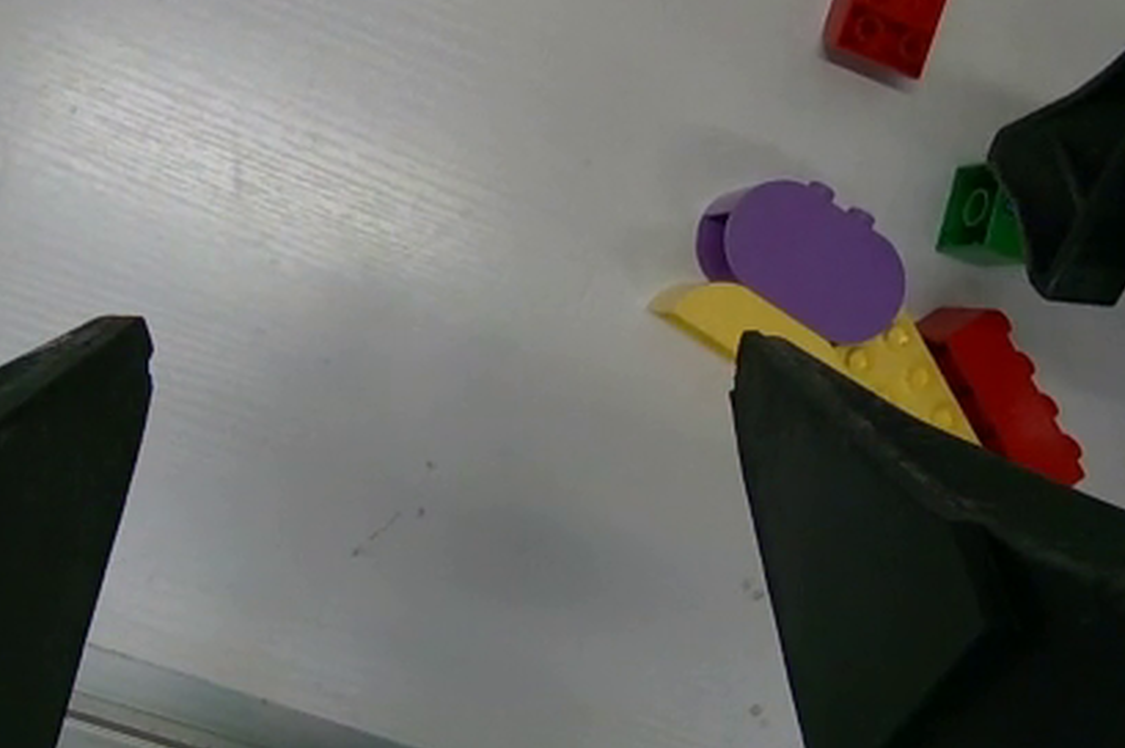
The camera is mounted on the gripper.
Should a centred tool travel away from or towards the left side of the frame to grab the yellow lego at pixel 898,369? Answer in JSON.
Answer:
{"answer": "away from"}
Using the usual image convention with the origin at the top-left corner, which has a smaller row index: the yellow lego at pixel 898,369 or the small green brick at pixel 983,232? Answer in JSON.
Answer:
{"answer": "the small green brick"}
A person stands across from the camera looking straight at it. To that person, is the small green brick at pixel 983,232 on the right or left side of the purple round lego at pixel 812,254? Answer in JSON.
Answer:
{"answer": "left"}
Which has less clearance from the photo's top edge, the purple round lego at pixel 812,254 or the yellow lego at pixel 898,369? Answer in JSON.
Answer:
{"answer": "the purple round lego"}
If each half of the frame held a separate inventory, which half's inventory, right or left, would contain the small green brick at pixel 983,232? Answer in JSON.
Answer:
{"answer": "right"}
